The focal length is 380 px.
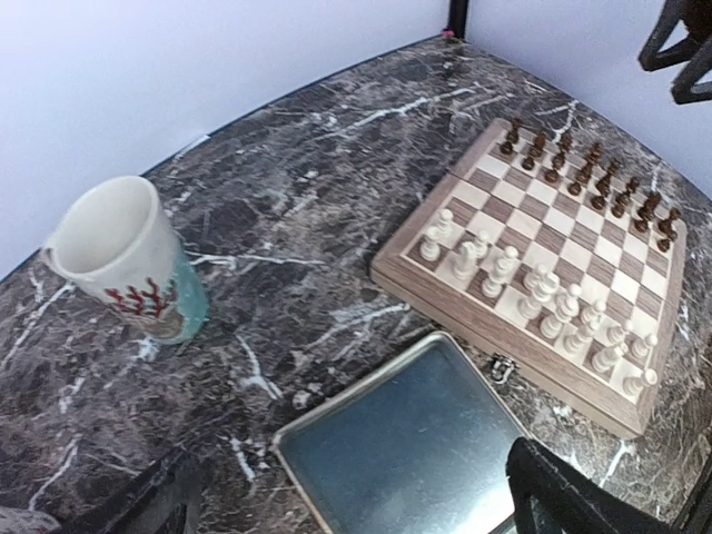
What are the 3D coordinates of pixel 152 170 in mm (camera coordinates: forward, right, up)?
(484, -275, 139)

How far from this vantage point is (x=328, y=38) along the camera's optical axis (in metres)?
0.54

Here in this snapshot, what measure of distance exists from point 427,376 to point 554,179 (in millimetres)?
262

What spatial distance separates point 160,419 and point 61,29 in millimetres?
431

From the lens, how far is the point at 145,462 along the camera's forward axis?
0.885 ft

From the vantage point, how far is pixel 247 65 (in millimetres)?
490

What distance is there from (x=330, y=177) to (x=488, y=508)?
0.37m

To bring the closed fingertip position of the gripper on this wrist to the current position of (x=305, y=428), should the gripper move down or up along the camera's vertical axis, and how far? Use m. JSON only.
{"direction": "down", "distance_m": 0.073}

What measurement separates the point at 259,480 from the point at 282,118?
44.9 centimetres

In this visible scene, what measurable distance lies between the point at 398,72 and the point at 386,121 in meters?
0.14

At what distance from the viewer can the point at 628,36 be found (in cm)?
42.3

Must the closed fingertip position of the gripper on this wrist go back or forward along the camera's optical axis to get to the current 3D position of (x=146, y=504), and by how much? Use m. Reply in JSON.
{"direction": "back", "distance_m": 0.028}

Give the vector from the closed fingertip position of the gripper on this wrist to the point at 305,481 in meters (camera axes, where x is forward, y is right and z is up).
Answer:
(0.169, -0.034, -0.109)

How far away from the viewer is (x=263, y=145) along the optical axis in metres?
0.47

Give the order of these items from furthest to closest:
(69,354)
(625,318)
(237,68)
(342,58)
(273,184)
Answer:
1. (342,58)
2. (237,68)
3. (273,184)
4. (69,354)
5. (625,318)

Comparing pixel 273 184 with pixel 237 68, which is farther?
pixel 237 68

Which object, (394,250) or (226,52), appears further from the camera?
(226,52)

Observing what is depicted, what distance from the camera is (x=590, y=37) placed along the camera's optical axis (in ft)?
1.58

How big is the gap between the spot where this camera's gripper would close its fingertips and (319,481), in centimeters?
20.2

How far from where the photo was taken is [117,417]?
29.1 centimetres

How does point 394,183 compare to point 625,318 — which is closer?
point 625,318

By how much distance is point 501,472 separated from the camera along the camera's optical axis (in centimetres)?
25.3

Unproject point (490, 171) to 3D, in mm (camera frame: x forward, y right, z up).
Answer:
(389, 157, 106)

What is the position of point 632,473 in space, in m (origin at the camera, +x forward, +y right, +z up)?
(0.232, 0.248, -0.177)

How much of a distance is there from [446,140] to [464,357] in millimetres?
286

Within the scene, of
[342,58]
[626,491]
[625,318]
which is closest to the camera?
[626,491]

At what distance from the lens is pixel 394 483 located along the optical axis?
0.26m
